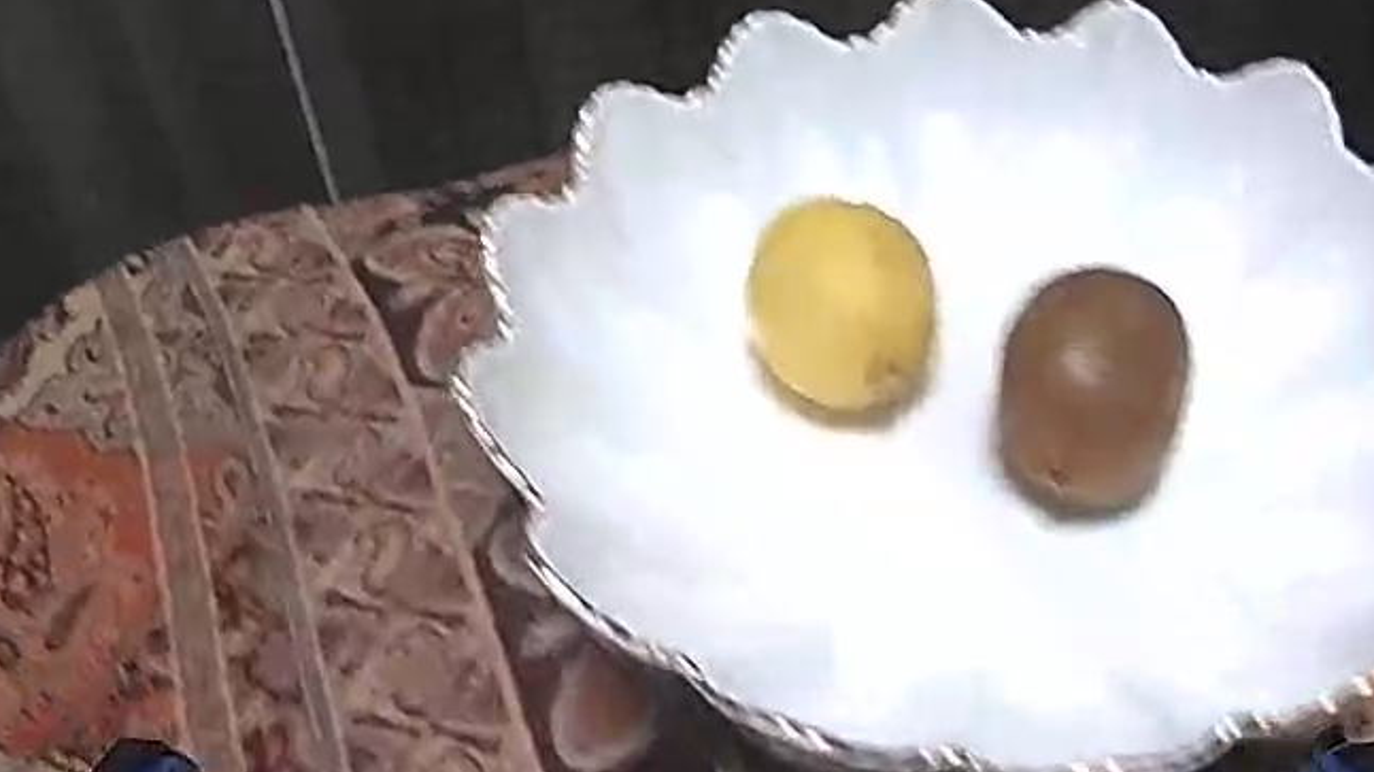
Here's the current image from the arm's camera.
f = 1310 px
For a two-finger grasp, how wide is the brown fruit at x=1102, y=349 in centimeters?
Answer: 4.7
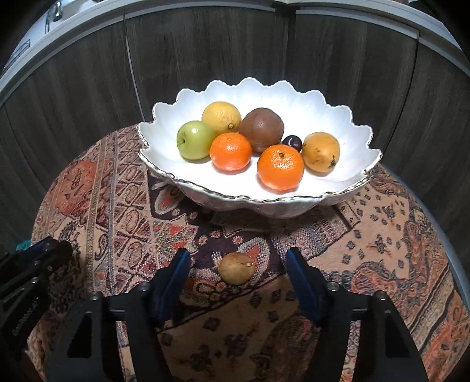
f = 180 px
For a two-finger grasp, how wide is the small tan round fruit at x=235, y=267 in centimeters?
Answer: 2.6
